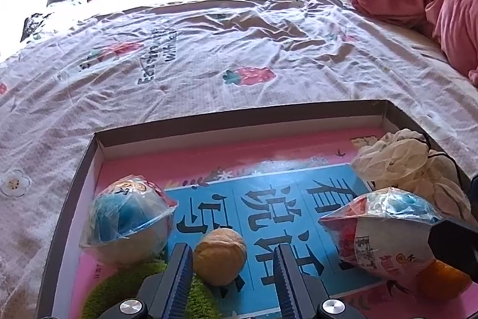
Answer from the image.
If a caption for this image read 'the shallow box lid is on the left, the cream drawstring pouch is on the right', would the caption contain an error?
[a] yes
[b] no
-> [b]
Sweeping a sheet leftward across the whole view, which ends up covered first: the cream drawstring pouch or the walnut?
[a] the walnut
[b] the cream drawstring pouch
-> [b]
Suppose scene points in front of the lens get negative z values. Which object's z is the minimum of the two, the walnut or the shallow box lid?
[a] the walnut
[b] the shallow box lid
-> [b]
